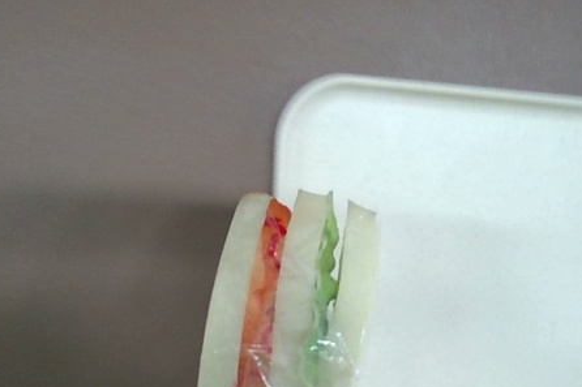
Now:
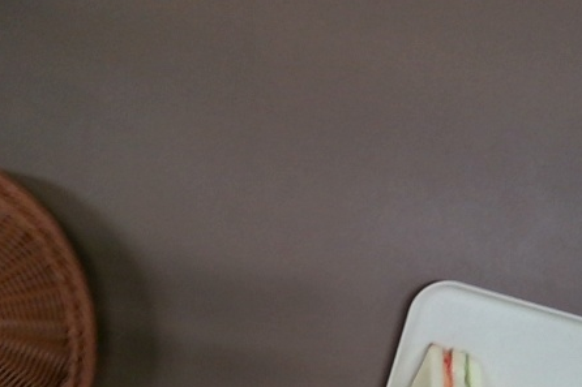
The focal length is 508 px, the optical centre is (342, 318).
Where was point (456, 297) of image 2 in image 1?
[357, 108]
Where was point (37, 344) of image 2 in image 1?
out of view
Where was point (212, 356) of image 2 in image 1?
out of view
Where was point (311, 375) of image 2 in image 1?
[157, 285]
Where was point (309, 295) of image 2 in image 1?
[115, 152]
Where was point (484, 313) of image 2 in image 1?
[411, 127]
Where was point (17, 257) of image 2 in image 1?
out of view
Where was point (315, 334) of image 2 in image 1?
[143, 217]
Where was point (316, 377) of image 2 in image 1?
[165, 285]
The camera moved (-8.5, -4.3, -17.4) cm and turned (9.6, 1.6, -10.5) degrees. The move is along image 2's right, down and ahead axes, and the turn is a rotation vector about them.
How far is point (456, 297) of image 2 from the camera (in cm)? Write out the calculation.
Match in image 1: (357, 108)
Lens distortion: small
Without the rotation = (357, 108) rotated by (-9.6, -1.6, 10.5) degrees = (371, 206)
Parallax in y = 206 - 297 = -91 px
Pixels from centre = 206 - 318 = -112 px
Depth = (focal length * move down - pixels from centre * move ahead) / parallax = (508 * (-4.3) - (-112) * (-17.4)) / (-91) = (-2184.4 - 1948.8) / (-91) = -4133.2 / (-91) = 45.4 cm
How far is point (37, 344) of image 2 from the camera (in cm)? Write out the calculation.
Match in image 1: out of view, so can't triangulate
Depth by eye ≈ 44.0 cm
